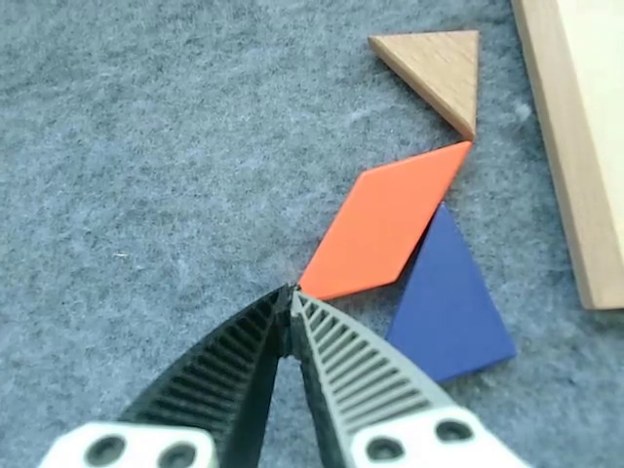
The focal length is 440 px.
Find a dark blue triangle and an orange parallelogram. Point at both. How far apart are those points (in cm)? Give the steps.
Dark blue triangle: pixel (447, 327), depth ≈ 12.4 cm
Orange parallelogram: pixel (367, 246), depth ≈ 13.1 cm
Offset across the image ≈ 3.1 cm
Depth offset = 13.1 − 12.4 = 0.7 cm
Straight-line distance = √(offset across the image² + depth offset²) = √(3.1² + 0.7²) = 3.2 cm
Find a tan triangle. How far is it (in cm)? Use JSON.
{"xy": [436, 62], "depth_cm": 13.7}
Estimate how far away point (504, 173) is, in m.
0.137
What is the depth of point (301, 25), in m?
0.159
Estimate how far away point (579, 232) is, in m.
0.122
